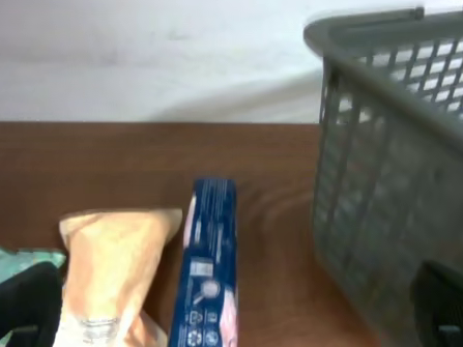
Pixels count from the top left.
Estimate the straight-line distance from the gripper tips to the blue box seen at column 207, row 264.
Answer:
25.5 centimetres
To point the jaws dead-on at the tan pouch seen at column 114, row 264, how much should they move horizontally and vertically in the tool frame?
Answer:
left 15.5 centimetres and down 20.3 centimetres
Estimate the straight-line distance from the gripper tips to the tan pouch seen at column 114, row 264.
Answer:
33.8 centimetres
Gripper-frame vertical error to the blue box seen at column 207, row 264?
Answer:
down 16.9 centimetres
